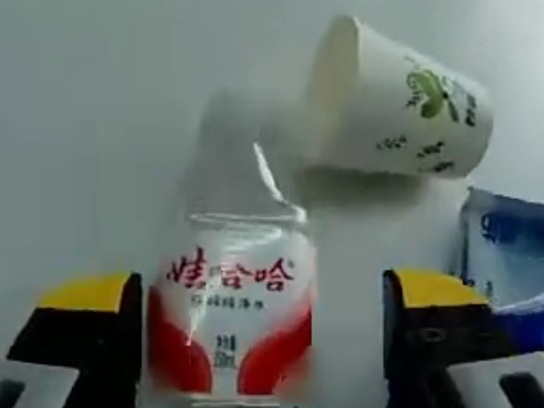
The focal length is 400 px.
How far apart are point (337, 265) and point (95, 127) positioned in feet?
0.415

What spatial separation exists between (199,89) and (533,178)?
21.6 centimetres

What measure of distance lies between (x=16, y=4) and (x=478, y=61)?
1.072ft

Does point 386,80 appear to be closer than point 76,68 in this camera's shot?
Yes

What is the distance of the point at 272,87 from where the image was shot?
204mm

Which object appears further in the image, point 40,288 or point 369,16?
point 369,16

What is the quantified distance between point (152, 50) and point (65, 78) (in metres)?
0.050

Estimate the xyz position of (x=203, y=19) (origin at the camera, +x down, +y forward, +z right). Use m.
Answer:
(-0.107, 0.213, -0.041)

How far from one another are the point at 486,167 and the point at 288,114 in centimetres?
12.6

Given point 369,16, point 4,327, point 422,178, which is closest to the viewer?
point 4,327

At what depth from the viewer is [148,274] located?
15.4cm

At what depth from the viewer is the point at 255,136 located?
0.190 m

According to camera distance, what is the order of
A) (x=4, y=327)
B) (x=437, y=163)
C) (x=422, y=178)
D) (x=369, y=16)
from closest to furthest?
(x=4, y=327), (x=437, y=163), (x=422, y=178), (x=369, y=16)

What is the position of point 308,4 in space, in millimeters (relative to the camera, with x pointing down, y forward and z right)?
(-130, 239, 25)

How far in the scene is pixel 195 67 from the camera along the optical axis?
198 mm

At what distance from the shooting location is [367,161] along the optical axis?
0.164 m

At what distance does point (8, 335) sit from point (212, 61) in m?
0.169

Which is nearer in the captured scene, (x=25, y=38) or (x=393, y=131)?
(x=393, y=131)

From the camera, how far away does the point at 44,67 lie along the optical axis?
17.7 cm

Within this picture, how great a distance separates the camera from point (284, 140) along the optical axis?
0.633ft

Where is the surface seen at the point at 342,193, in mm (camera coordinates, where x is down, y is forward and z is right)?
(-4, 188, 33)

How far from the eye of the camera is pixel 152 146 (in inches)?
6.92

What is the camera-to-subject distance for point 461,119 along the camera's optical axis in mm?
156
